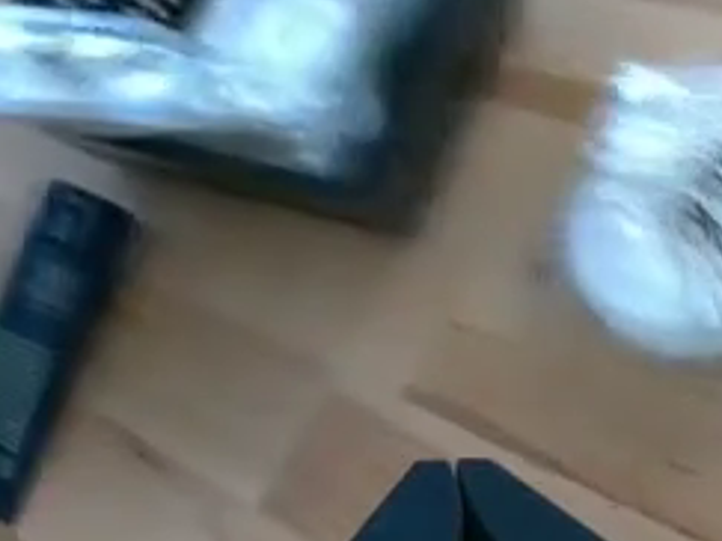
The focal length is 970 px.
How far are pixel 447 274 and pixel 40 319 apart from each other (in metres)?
0.12

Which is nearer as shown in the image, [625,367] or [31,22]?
[625,367]

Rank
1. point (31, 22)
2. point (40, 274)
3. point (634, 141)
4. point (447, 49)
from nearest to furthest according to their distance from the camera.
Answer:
point (634, 141), point (447, 49), point (31, 22), point (40, 274)

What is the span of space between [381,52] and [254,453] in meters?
0.12

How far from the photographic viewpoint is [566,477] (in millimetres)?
224

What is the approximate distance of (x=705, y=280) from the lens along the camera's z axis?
8.13 inches

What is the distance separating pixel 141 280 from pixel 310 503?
100mm

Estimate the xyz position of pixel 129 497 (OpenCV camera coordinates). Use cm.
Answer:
(-6.6, 6.5, 27.1)

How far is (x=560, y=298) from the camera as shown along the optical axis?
246 mm

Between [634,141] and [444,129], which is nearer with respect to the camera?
[634,141]

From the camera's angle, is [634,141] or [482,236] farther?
[482,236]

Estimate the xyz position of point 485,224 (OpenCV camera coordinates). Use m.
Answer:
(0.034, -0.012, 0.264)

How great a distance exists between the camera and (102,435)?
0.28 m

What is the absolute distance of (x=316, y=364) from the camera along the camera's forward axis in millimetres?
267

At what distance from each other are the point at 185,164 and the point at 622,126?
119 millimetres

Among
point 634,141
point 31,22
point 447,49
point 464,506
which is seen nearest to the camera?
point 464,506

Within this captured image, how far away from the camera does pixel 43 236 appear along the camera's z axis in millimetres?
294

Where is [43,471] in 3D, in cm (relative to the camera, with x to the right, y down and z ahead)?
(-9.6, 6.1, 28.8)

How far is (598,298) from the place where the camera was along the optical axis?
0.716 ft

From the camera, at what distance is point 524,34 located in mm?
289

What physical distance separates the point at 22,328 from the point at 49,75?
0.08 meters

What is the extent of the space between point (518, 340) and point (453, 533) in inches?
6.53

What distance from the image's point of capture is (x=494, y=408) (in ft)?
0.79
